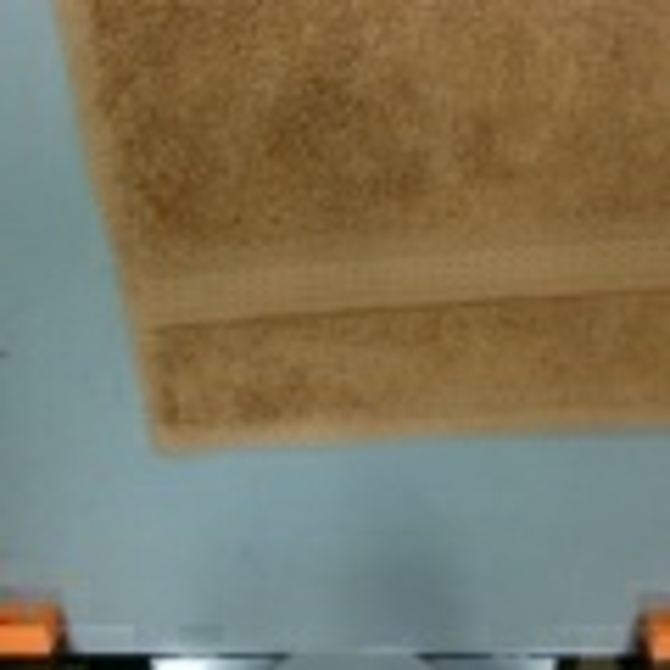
[request] Depth to pixel 86,75, please. (in inches)
[reply] In this image, the depth of pixel 86,75 is roughly 11.5 in.
[request] Estimate the camera's range to pixel 577,427. (in inches)
[reply] The depth of pixel 577,427 is 13.6 in.
[request] Which is nearer in depth, pixel 611,209 or pixel 577,477?
[reply] Looking at pixel 611,209 and pixel 577,477, the camera sits closer to pixel 611,209.
[request] Give the depth of pixel 650,36 relative to the camera. (in inches)
[reply] The camera depth at pixel 650,36 is 11.2 in.
